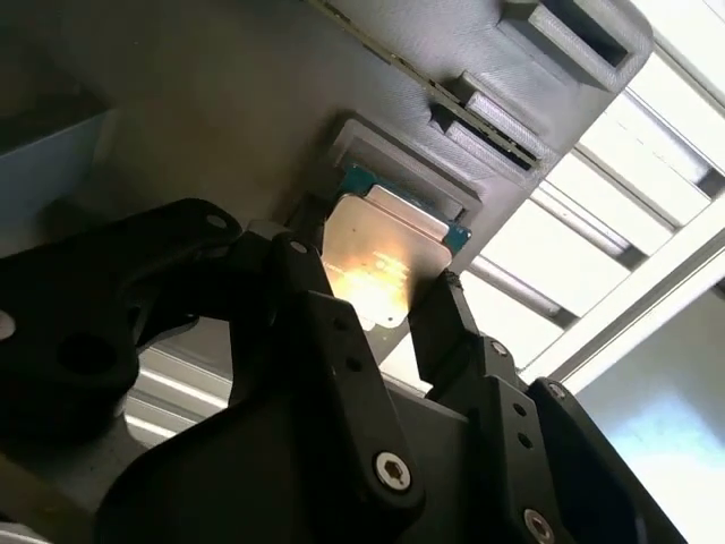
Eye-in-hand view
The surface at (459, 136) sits 138 millimeters from the camera.
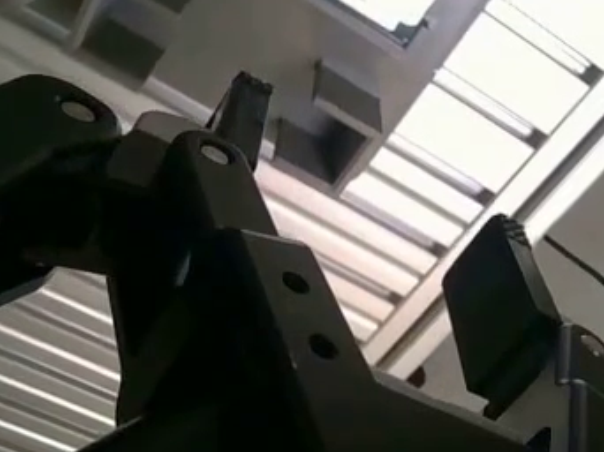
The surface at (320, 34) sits 303 millimeters from the camera.
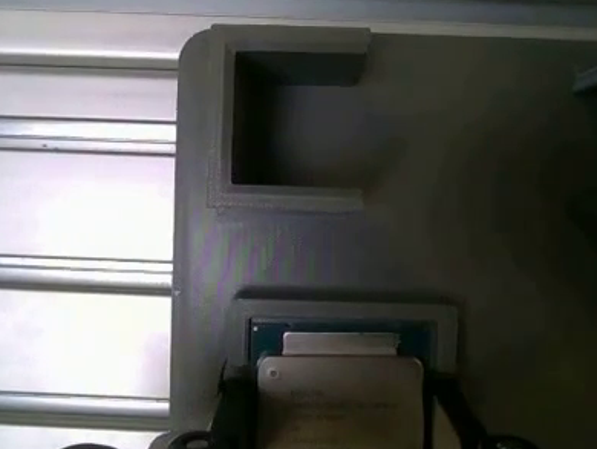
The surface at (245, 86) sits 142 millimeters from the camera.
